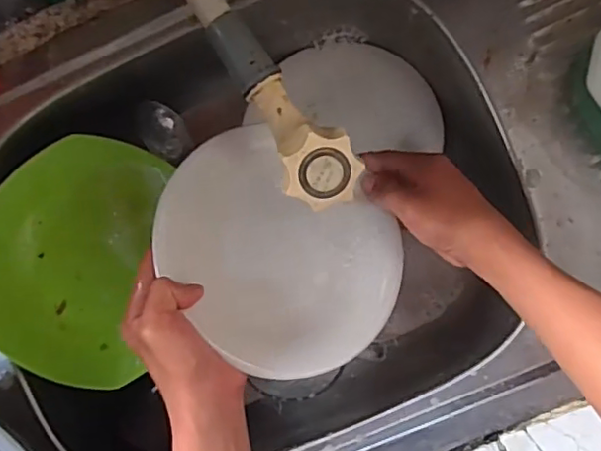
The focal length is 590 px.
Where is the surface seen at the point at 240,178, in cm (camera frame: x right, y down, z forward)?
(-4.6, -3.6, 45.5)

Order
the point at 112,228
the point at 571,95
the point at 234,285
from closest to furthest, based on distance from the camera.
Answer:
the point at 234,285, the point at 571,95, the point at 112,228

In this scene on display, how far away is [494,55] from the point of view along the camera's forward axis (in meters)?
0.502

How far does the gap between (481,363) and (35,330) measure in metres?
0.392

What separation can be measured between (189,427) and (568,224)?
1.091 feet

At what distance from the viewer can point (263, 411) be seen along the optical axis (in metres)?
0.586

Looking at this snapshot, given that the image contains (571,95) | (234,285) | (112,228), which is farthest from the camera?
(112,228)

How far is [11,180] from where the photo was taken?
0.556 metres

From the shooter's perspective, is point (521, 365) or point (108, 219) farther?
point (108, 219)

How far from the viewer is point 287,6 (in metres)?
0.580

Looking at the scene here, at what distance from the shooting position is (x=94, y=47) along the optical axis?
543 millimetres

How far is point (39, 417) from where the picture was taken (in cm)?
52.8

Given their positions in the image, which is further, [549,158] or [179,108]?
[179,108]

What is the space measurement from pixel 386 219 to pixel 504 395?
0.555 ft

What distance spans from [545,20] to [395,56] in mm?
149

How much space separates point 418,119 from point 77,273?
36.4cm

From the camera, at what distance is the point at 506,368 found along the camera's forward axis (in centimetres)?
48.1

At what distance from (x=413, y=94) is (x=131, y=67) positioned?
11.33 inches

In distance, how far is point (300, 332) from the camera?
0.462m

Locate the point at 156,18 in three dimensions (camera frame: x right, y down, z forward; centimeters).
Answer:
(-13.1, -18.9, 54.3)

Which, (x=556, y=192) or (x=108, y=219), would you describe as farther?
(x=108, y=219)

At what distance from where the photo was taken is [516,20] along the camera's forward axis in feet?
1.654

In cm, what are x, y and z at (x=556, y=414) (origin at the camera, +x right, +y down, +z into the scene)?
(20.2, 14.9, 47.0)
